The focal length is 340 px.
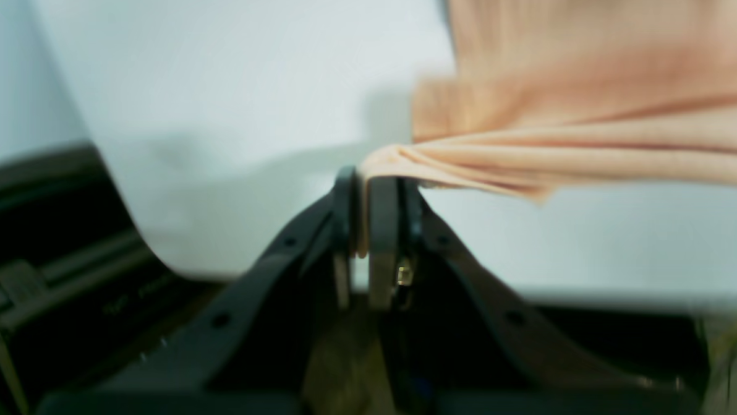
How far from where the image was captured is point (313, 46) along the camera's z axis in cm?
17.8

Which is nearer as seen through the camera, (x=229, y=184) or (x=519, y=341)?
(x=519, y=341)

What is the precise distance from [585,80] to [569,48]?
14mm

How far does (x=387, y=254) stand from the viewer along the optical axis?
9.2 centimetres

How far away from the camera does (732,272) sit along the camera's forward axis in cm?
12.4

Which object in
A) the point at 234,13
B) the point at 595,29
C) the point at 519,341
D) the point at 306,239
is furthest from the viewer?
the point at 234,13

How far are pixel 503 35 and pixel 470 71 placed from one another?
1.8 cm

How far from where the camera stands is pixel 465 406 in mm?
39

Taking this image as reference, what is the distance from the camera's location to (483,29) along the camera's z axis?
0.14m

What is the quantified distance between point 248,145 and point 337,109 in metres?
0.08

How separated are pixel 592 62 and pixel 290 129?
15.6cm

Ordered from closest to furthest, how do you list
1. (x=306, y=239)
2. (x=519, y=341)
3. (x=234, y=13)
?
(x=519, y=341), (x=306, y=239), (x=234, y=13)

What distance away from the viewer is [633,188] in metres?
0.13

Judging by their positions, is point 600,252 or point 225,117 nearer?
point 600,252

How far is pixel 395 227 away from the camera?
9.3 cm

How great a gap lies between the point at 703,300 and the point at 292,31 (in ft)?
0.74

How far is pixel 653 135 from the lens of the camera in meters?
0.12

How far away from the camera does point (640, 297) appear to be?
14.4cm

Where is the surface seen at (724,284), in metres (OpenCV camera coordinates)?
(0.139, 0.030, 0.127)

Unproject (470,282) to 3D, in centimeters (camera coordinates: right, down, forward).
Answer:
(2.2, 1.6, 7.1)

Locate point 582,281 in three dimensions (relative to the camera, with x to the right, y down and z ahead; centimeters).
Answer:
(9.9, 3.4, 15.3)

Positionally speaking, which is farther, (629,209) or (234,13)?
(234,13)

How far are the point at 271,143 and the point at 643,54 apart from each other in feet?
0.63
